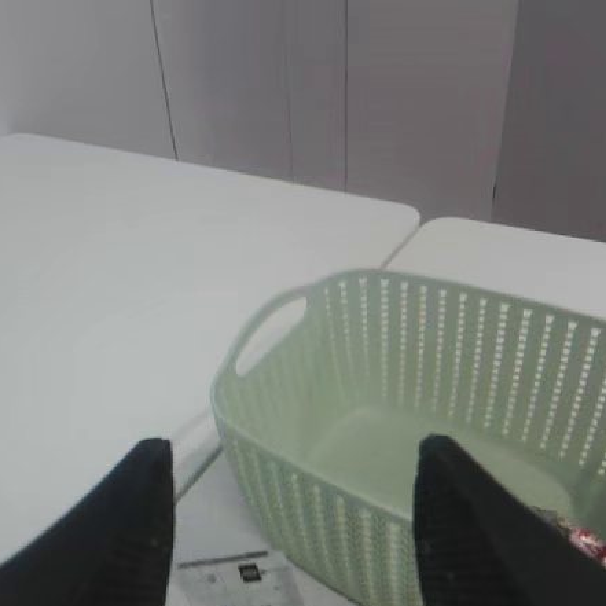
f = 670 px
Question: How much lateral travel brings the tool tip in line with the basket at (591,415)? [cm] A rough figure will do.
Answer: Around 16 centimetres to the right.

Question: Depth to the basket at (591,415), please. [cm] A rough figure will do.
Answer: 36 centimetres from the camera.

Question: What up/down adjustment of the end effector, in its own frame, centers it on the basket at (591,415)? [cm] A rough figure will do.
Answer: You'd move 11 centimetres down.

